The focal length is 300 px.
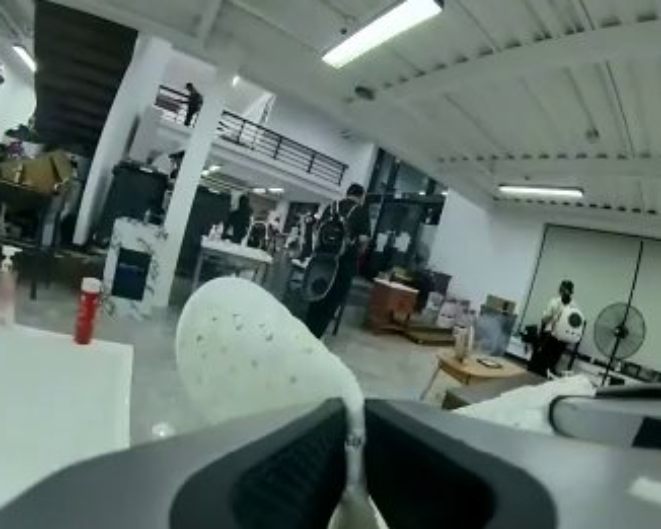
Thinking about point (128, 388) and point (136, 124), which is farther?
point (136, 124)

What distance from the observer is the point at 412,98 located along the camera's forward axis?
2.808 metres

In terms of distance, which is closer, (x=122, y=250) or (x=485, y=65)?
(x=485, y=65)

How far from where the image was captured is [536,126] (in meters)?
2.725

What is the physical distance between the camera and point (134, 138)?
146.18 inches

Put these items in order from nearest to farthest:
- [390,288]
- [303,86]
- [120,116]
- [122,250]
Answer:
[122,250]
[120,116]
[303,86]
[390,288]

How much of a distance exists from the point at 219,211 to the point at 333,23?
91.31 inches

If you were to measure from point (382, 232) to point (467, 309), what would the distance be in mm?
2155

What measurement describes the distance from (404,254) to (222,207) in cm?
333.4

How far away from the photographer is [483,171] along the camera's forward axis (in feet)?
13.668

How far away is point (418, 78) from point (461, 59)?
0.536 metres

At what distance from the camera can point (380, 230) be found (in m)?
5.668

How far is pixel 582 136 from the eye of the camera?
8.212 feet

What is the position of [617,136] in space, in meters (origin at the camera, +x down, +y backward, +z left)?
(-1.287, -2.189, -2.904)

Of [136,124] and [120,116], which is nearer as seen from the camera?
[120,116]

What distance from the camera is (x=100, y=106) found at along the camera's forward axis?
313.5cm

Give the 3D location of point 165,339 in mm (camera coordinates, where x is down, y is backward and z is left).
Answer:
(621, -2344, 1358)

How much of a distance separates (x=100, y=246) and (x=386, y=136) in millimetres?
3841

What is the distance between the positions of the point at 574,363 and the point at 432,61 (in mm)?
4951

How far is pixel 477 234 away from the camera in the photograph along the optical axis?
5338mm

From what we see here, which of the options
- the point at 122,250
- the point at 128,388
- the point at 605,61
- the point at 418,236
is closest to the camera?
the point at 128,388

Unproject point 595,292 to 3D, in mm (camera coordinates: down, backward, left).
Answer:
(532, -4058, -4411)

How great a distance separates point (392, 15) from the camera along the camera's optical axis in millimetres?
1534
